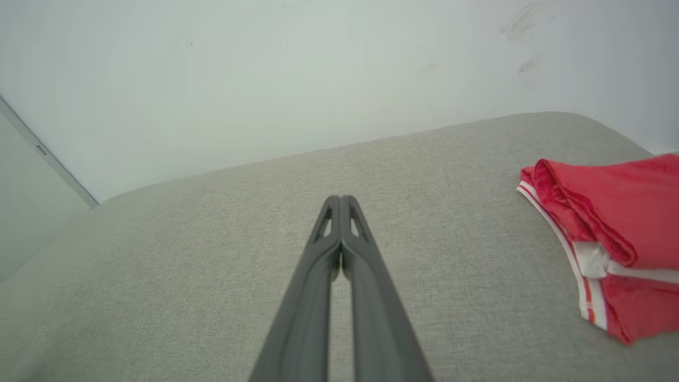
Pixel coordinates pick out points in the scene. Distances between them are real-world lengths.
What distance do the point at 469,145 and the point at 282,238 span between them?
300mm

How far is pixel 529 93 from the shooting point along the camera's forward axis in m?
0.587

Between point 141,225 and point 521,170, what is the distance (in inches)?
23.15

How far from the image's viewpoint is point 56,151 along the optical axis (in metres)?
0.891

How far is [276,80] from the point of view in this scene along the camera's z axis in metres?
0.642

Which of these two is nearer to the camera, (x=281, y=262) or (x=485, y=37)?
(x=281, y=262)

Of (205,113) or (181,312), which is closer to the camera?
(181,312)

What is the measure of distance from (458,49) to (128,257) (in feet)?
2.378

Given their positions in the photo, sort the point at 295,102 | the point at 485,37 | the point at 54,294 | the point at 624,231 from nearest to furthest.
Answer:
the point at 624,231
the point at 54,294
the point at 485,37
the point at 295,102

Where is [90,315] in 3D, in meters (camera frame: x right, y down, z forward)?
(-0.297, 0.152, 0.296)

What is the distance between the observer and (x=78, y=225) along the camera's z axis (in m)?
0.551

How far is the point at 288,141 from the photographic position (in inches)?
28.78

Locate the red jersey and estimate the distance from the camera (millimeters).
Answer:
(626, 212), 190 millimeters

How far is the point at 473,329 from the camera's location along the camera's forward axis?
19.3 cm

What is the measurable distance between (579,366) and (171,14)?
86.4cm

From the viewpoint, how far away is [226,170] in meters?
0.578

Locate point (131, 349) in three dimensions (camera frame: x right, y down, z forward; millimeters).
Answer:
(-208, 161, 250)

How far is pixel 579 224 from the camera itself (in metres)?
0.203
